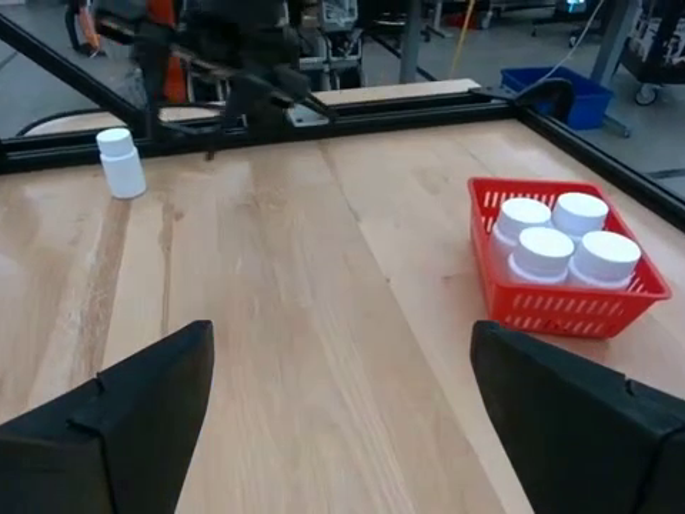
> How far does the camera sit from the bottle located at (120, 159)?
49.9 cm
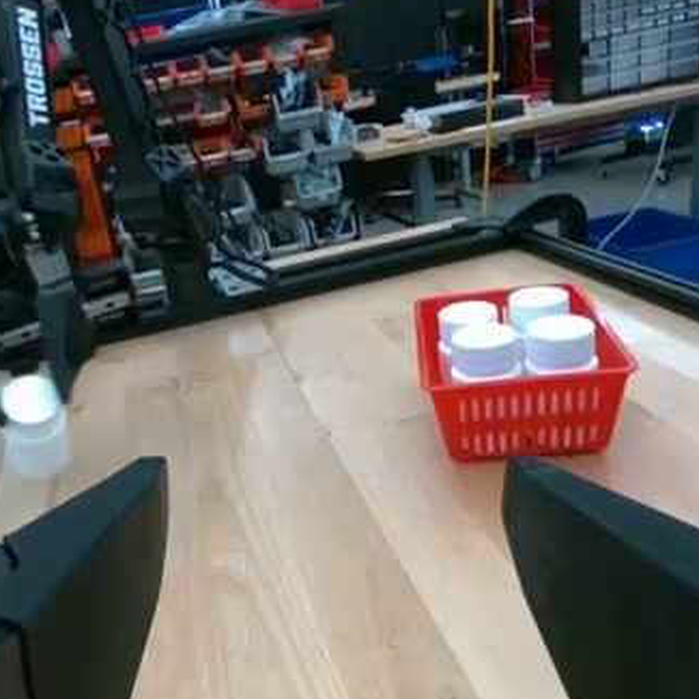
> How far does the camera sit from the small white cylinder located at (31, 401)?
42.0 cm
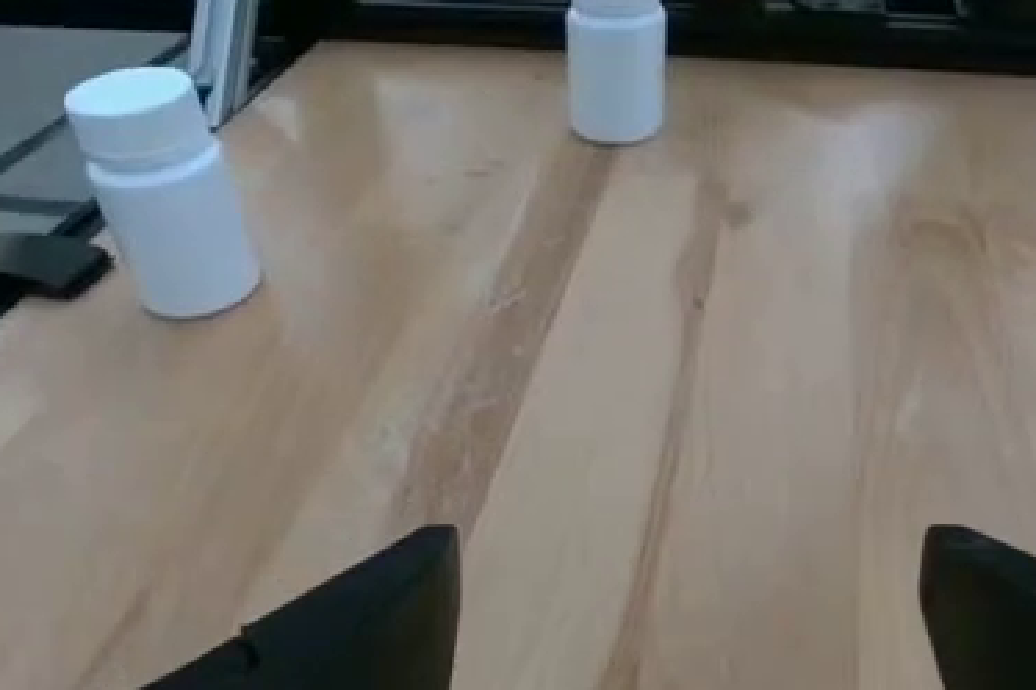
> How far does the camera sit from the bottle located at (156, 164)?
26.3 cm
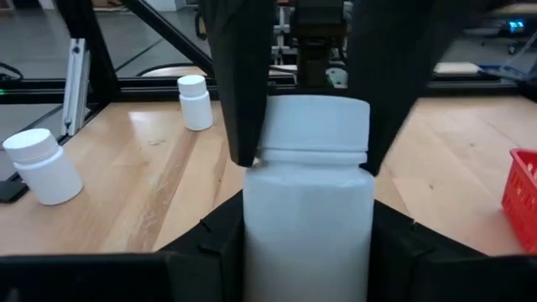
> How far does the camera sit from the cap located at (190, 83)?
35.6 cm
